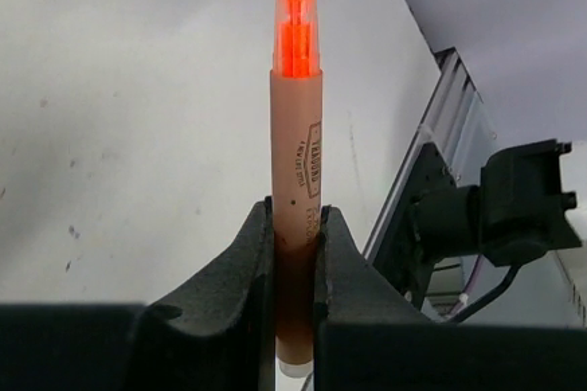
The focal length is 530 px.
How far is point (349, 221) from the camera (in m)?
0.430
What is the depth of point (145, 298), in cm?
27.0
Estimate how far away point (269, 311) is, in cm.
7.6
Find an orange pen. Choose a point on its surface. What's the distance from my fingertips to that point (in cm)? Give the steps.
Where the fingertips would meet: at (304, 216), depth ~ 14.9 cm
Orange pen: at (296, 73), depth ~ 10.4 cm
Forward = object depth - fingertip depth = 10.4 - 14.9 = -4.5 cm
Right of the fingertips ~ 0.0 cm
Down from the fingertips ~ -3.4 cm
Straight-line distance = sqrt(forward**2 + right**2 + down**2) = sqrt((-4.5)**2 + 0.0**2 + (-3.4)**2) = 5.6 cm
